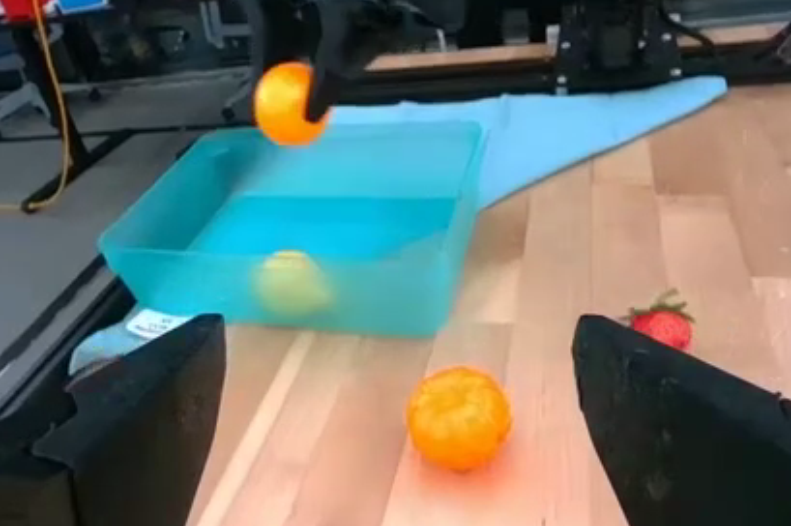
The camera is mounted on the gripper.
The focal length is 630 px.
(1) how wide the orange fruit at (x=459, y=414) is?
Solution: 1.9 inches
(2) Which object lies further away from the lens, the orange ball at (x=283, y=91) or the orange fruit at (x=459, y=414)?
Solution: the orange ball
